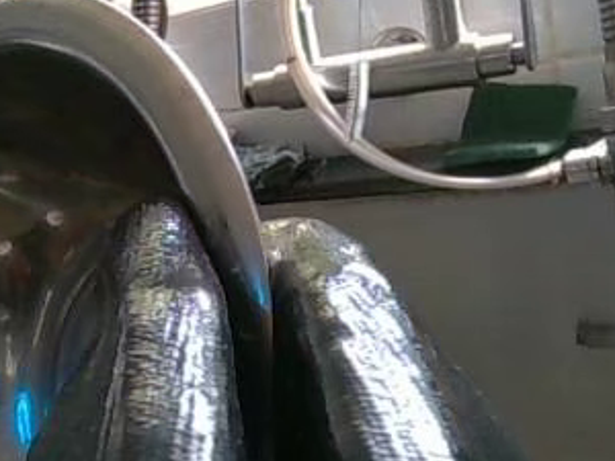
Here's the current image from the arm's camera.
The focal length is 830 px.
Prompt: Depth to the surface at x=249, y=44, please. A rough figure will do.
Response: 58 cm

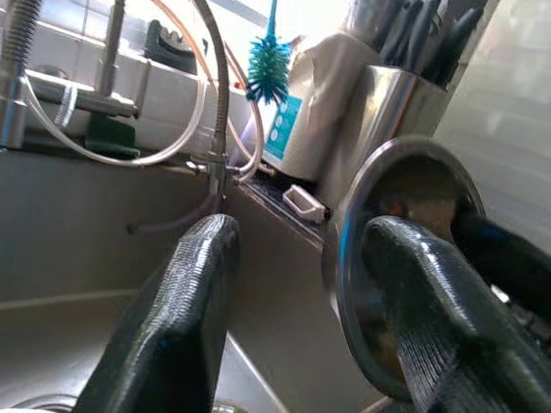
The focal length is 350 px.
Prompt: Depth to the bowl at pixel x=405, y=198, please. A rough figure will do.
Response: 19 cm

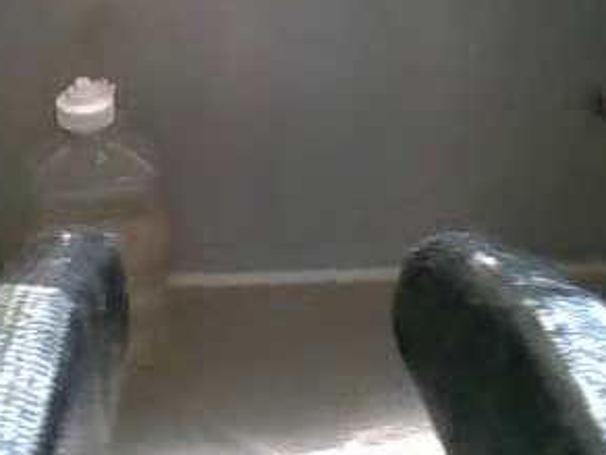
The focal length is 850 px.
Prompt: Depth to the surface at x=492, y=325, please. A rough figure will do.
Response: 8 cm

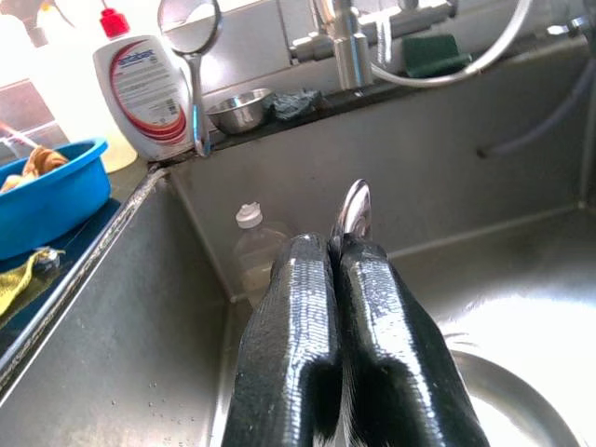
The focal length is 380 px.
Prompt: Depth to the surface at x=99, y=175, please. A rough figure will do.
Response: 34 cm

